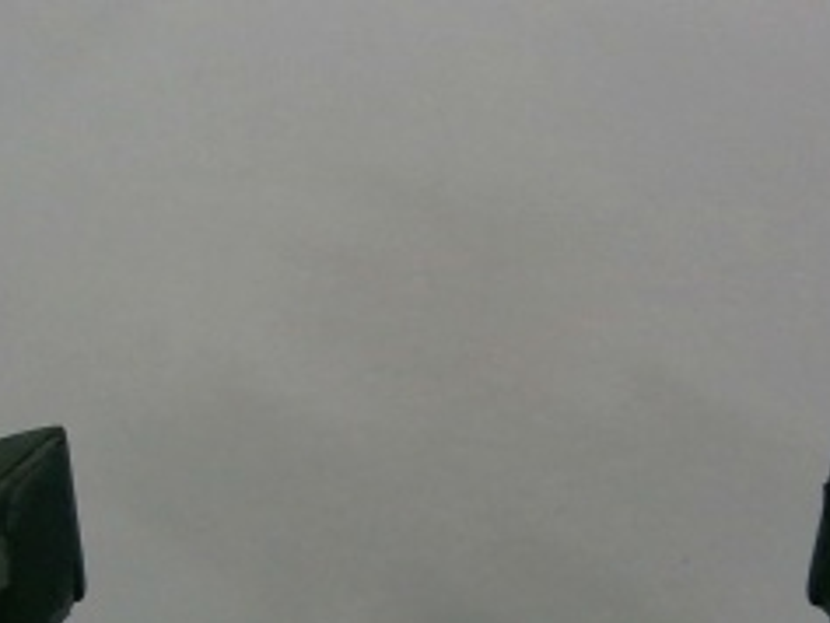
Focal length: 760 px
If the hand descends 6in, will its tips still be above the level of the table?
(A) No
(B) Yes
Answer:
(A) No
